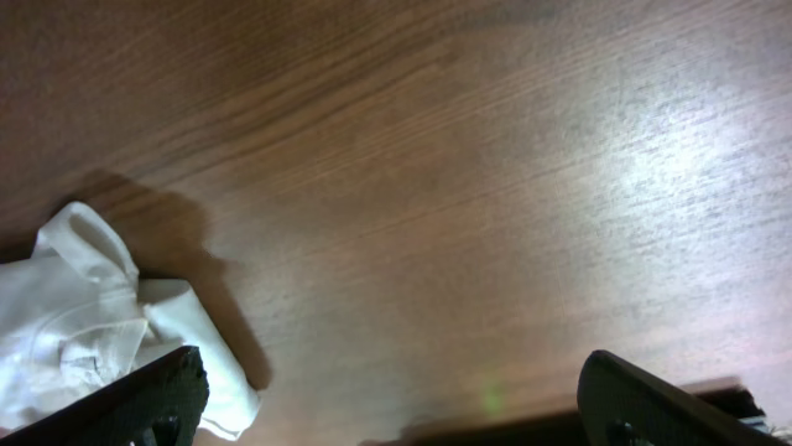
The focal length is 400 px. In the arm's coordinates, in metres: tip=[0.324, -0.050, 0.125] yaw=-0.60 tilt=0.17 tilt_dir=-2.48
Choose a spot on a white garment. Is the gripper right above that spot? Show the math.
White garment: pixel (87, 316)
Going straight down, the gripper lands at: (407, 144)
Gap right in the image ≈ -0.204 m
Gap up in the image ≈ -0.112 m
Image right, in the arm's axes = (cos(yaw), sin(yaw)) = (cos(-0.60), sin(-0.60)) = (0.825, -0.565)
Image up, in the arm's axes = (-sin(yaw), cos(yaw)) = (0.565, 0.825)
Move = gap right × image right + gap up × image up = -0.204 × (0.825, -0.565) + (-0.112) × (0.565, 0.825) = (-0.232, 0.023) m
New position = tip + move = (0.324, -0.050) + (-0.232, 0.023) = (0.092, -0.027) m
Distance to move = √((-0.232)² + 0.023²) = 0.233 m
Lined up (within 0.02 m)? 0.233 ≥ 0.02, so no
